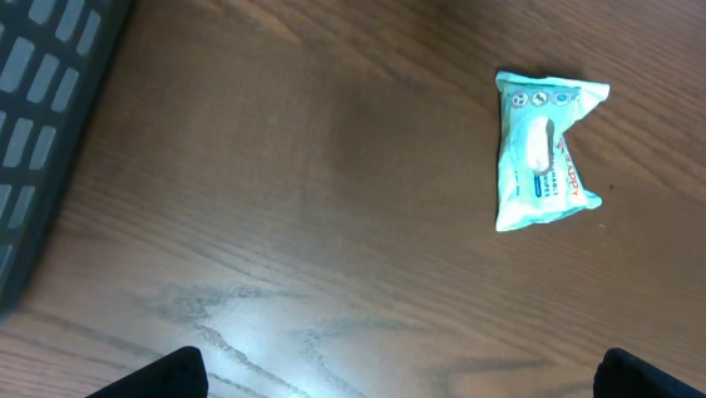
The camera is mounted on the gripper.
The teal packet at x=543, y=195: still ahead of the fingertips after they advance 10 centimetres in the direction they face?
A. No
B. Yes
B
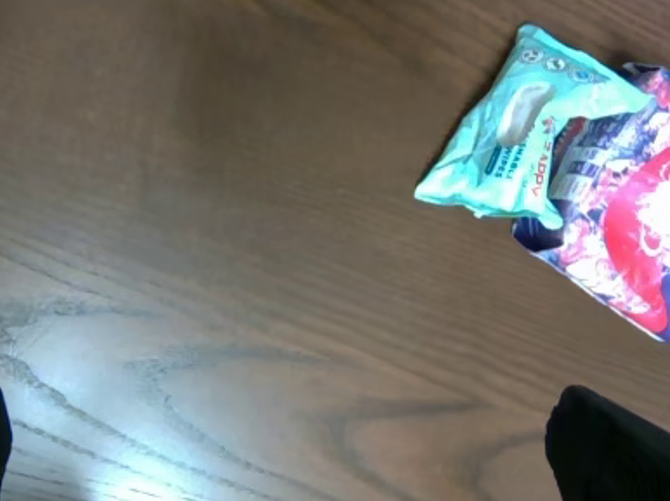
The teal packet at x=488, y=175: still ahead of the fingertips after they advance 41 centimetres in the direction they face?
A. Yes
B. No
B
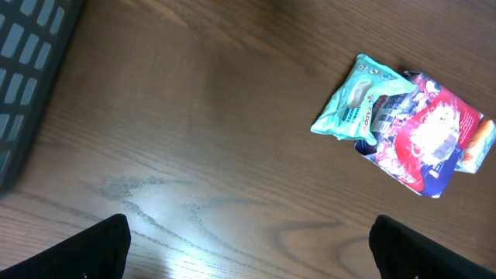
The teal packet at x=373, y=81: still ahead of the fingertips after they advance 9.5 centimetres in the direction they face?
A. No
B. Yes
B
